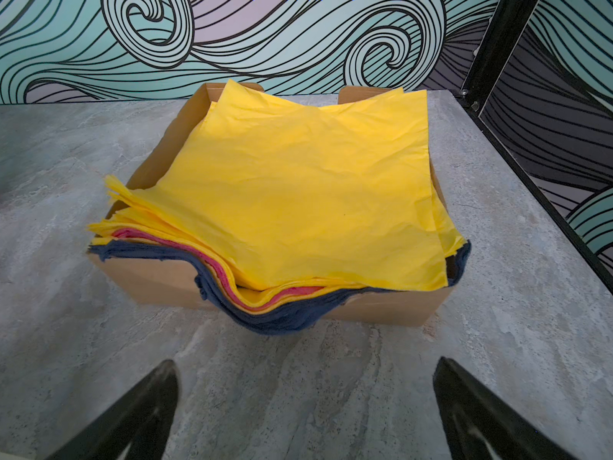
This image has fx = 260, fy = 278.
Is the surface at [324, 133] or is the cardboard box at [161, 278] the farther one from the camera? the surface at [324, 133]
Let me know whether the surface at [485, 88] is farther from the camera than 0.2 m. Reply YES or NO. YES
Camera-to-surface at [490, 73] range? 0.382 m
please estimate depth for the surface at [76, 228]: 0.231 m
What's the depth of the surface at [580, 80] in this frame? 0.275 m
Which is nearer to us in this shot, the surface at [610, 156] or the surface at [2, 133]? the surface at [610, 156]
